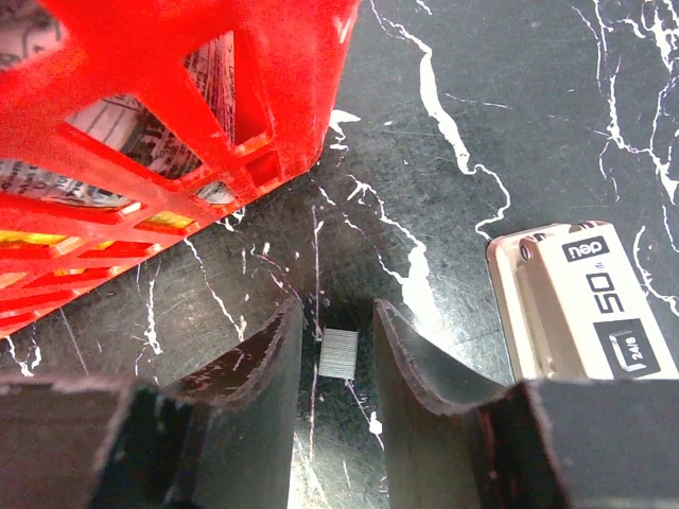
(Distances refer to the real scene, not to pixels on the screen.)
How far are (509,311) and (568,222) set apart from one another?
0.041m

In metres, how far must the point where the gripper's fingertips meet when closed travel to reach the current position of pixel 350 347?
0.013

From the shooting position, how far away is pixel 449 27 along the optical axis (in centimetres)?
15.7

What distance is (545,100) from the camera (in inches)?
6.13

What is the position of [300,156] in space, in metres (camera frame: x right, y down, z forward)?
(-0.012, -0.029, 0.116)

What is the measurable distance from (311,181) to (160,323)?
77 millimetres

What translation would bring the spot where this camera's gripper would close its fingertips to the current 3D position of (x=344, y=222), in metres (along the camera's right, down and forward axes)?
(0.002, -0.033, 0.006)

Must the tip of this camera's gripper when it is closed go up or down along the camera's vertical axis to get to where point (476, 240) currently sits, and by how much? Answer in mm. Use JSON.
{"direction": "up", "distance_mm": 26}

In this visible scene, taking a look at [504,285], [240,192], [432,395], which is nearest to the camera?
[432,395]

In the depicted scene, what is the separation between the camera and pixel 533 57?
156 millimetres

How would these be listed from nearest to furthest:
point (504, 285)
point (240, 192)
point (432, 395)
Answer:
point (432, 395)
point (240, 192)
point (504, 285)

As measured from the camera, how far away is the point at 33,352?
15.5 centimetres

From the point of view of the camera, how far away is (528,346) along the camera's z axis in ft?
0.474

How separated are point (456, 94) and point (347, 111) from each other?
0.042 m

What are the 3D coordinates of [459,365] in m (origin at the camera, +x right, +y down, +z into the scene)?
(0.025, 0.023, 0.089)

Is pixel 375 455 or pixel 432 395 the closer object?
pixel 432 395

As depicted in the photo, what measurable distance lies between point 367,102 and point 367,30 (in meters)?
0.028

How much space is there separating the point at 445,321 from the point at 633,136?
0.328 feet

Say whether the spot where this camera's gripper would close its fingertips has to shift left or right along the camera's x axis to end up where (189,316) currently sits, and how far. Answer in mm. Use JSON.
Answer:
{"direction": "left", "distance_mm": 56}

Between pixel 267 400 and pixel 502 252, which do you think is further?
pixel 502 252

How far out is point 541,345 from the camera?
139 millimetres

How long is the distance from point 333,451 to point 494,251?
93 millimetres

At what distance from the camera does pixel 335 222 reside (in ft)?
0.508

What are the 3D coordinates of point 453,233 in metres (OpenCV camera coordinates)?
(0.041, -0.009, 0.154)

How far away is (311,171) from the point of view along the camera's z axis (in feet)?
0.511

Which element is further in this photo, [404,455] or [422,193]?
[422,193]

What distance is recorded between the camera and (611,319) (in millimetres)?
114
